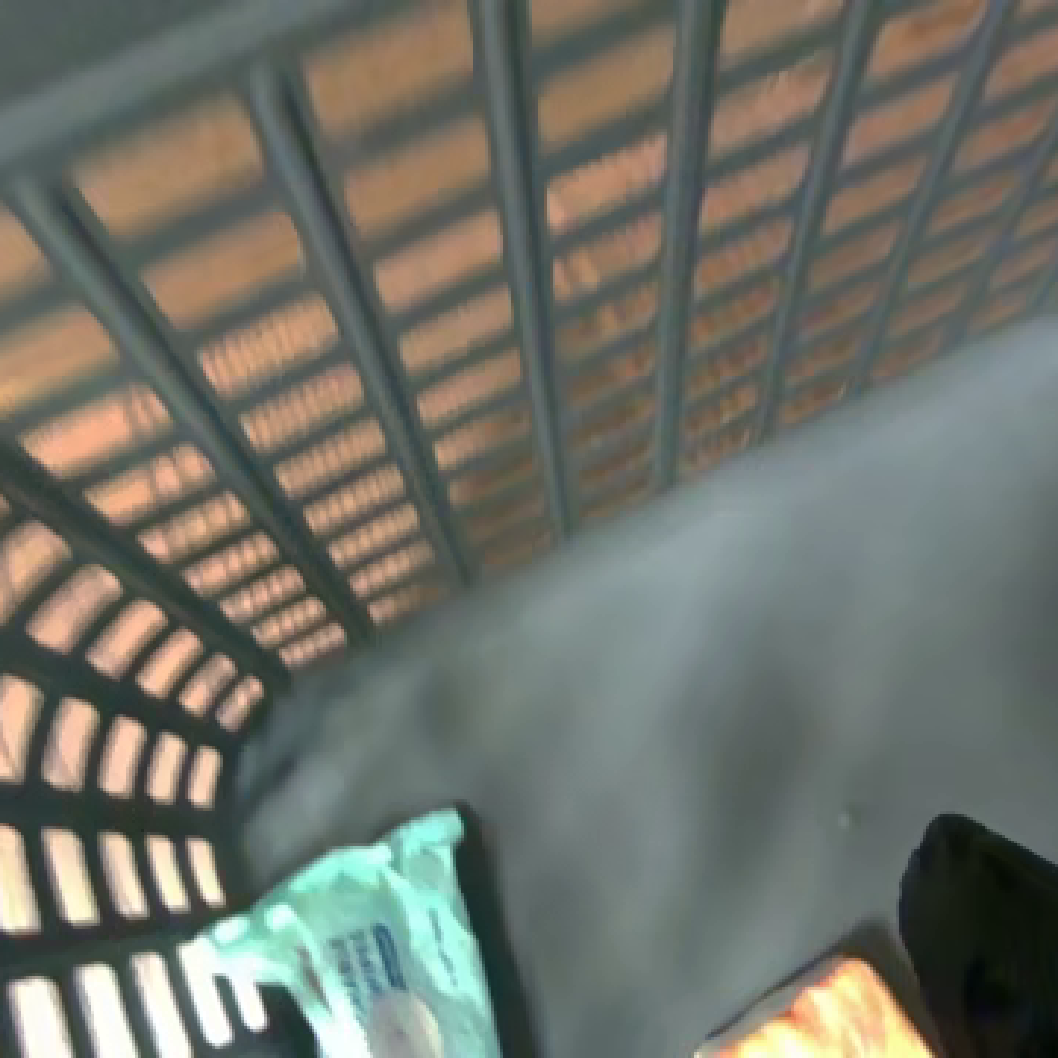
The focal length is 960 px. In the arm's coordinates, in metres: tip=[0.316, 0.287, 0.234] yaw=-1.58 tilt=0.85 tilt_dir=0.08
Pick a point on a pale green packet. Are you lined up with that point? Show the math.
Pale green packet: pixel (357, 936)
Going straight down, the gripper lands at: (511, 903)
Gap right in the image ≈ -0.041 m
Gap up in the image ≈ -0.008 m
Image right, in the arm's axes = (cos(yaw), sin(yaw)) = (cos(-1.58), sin(-1.58)) = (-0.009, -1.000)
Image up, in the arm's axes = (-sin(yaw), cos(yaw)) = (1.000, -0.009)
Move = gap right * image right + gap up * image up = -0.041 * (-0.009, -1.000) + (-0.008) * (1.000, -0.009) = (-0.008, 0.041) m
Goal = tip + move = (0.316, 0.287) + (-0.008, 0.041) = (0.308, 0.328) m
Length of the move = sqrt((-0.008)^2 + 0.041^2) = 0.042 m
Lined up (within 0.02 m)? 0.042 >= 0.02, so no
